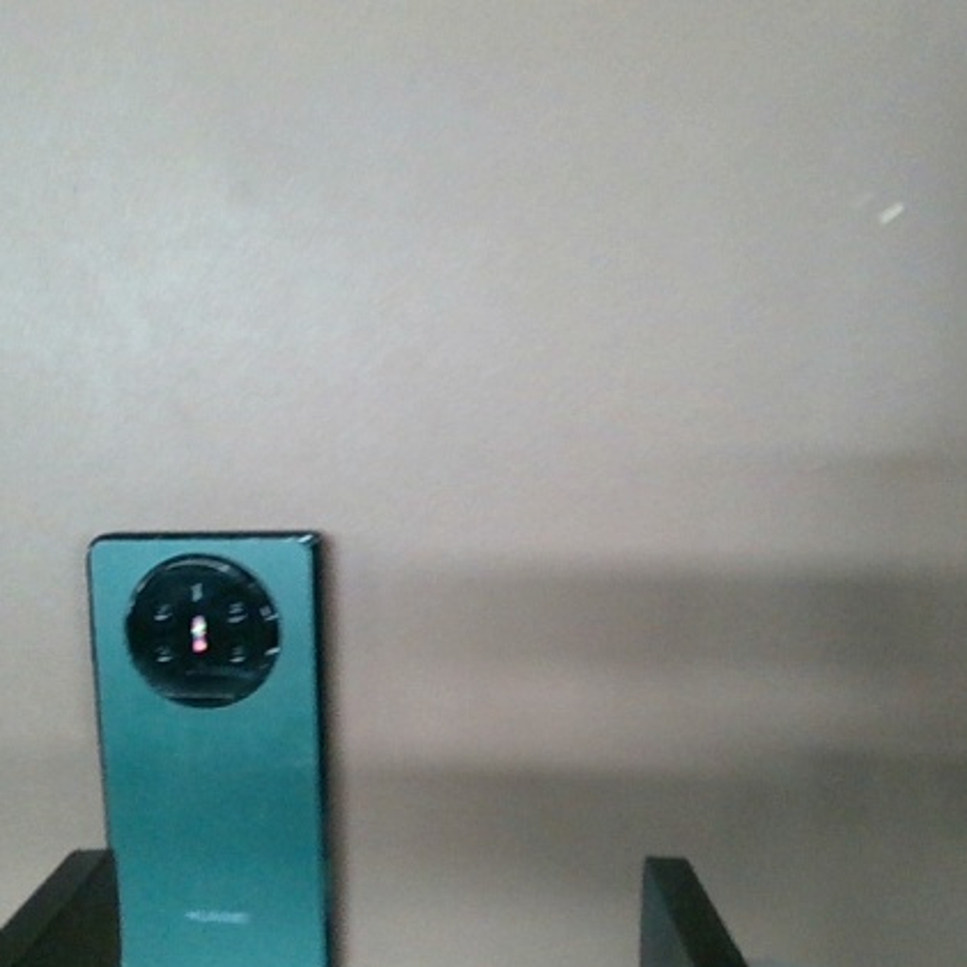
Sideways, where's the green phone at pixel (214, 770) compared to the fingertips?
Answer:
My estimate is 6.1 cm to the left.
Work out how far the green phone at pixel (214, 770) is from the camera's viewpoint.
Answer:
27.8 cm.
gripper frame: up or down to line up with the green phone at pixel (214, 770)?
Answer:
It's down in the gripper's frame.
